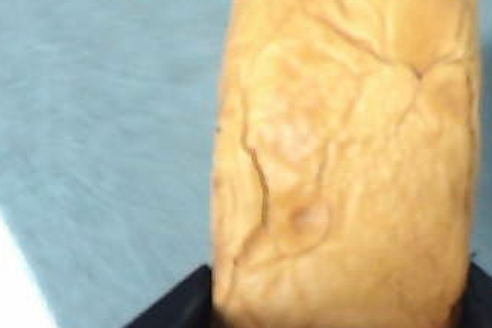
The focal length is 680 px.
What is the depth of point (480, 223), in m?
0.24
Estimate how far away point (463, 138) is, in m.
0.11
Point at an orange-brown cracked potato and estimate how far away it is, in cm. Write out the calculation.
Location: (346, 146)
Edge pixels: (216, 149), (475, 171)
Apparent span = √((475 - 216)² + (171 - 149)²) = 260 px
Real span ≈ 4.1 cm
Distance = focal length · real span / apparent span = 680 · 4.1 / 260 = 10.7 cm
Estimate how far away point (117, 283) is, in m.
0.25
